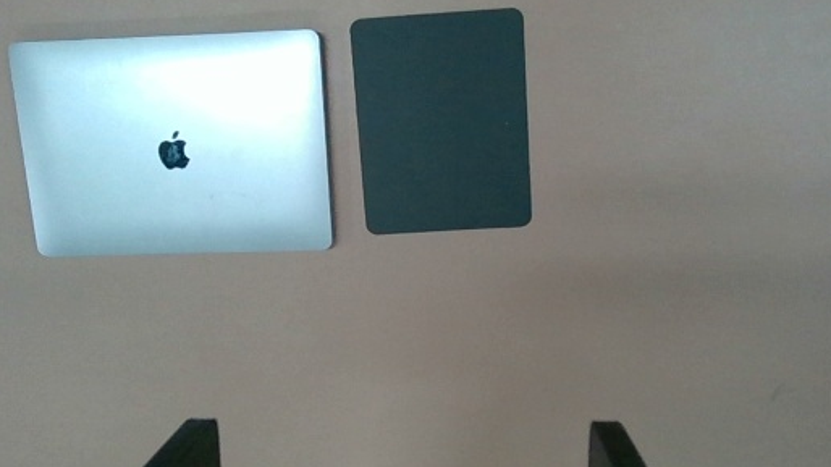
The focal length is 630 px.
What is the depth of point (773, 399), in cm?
64.8
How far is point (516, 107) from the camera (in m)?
0.60
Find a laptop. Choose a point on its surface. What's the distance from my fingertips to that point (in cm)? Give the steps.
Where the fingertips would meet: at (403, 453), depth ≈ 16.4 cm
Laptop: at (170, 144), depth ≈ 61.1 cm
Ahead = object depth - fingertip depth = 61.1 - 16.4 = 44.7 cm
Right of the fingertips ≈ -25.6 cm
Down from the fingertips ≈ -13.3 cm
Total distance = √(ahead² + right² + down²) = √(44.7² + (-25.6)² + (-13.3)²) = 53.2 cm
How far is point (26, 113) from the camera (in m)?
0.61
